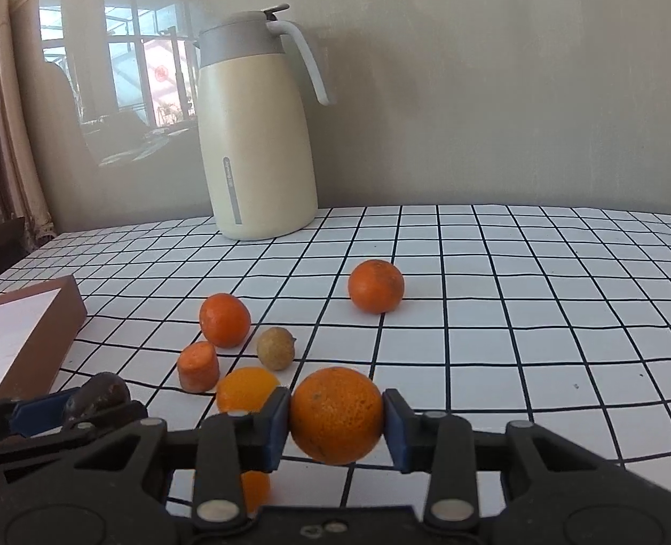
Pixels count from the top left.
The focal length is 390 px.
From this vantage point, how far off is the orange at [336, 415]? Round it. 12 cm.
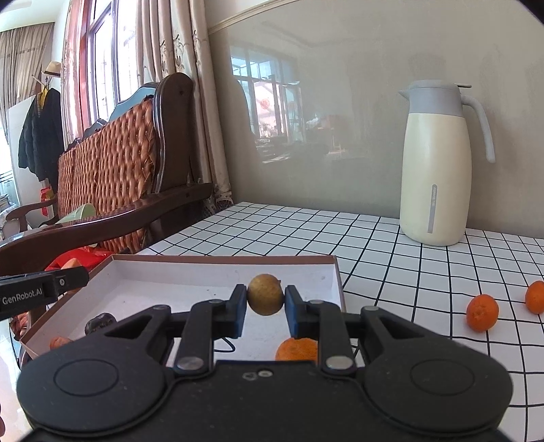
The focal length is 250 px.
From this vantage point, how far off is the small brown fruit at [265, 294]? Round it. 13 cm.
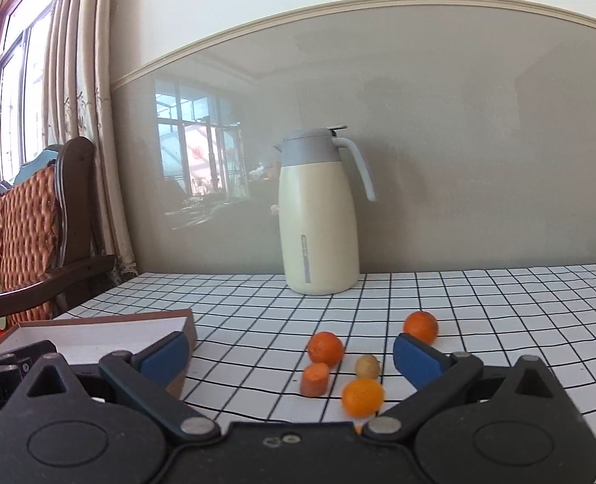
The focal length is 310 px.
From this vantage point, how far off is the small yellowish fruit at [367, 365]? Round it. 28 cm.
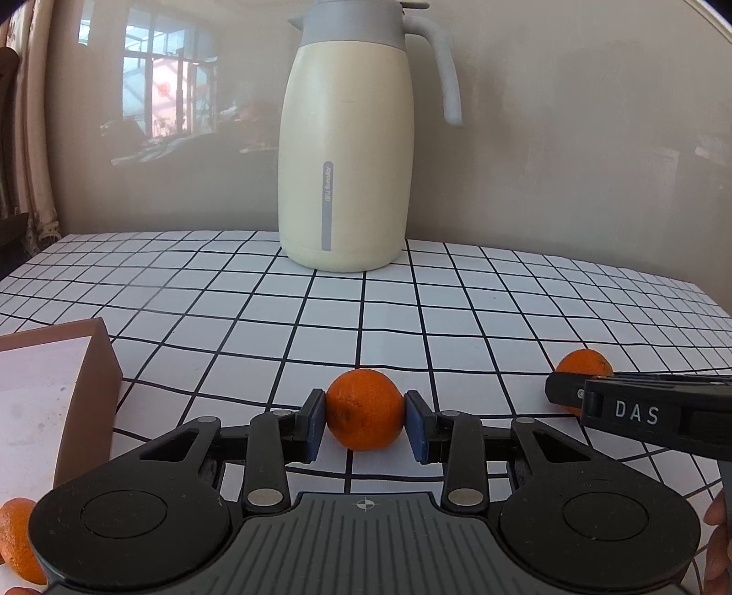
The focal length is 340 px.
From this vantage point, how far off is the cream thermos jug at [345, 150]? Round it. 26 cm.
